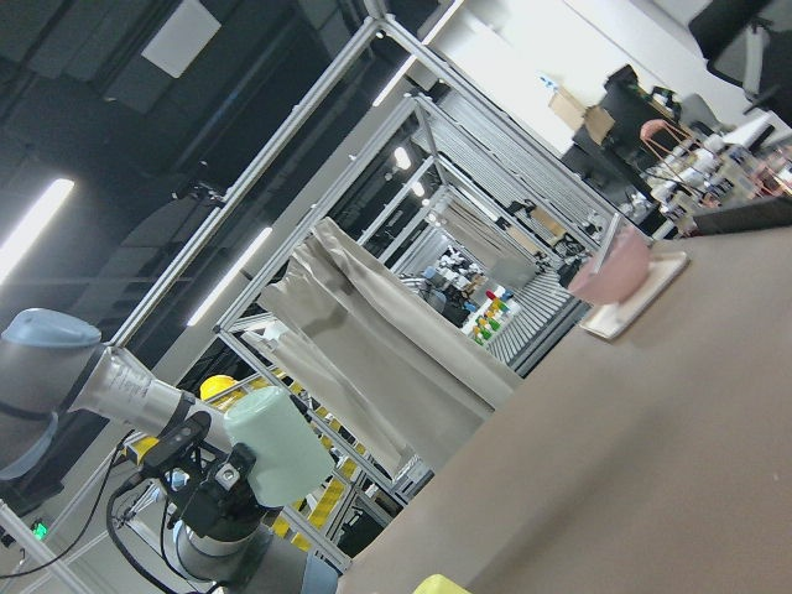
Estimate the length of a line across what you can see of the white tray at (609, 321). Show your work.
Real size ≈ 24.1 cm
Edge pixels: (592, 333), (684, 253)
Size in the image = √((684 − 592)² + (333 − 253)²) = 122 px
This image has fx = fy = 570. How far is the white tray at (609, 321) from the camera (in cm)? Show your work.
Depth = focal length × real size ÷ size in the image = 570 × 24.1 ÷ 122 = 112.6 cm
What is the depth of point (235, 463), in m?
0.481
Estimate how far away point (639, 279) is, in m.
1.189
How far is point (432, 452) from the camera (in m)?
2.107
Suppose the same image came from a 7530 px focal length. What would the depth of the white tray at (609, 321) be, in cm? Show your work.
Depth = focal length × real size ÷ size in the image = 7530 × 24.1 ÷ 122 = 1487.5 cm
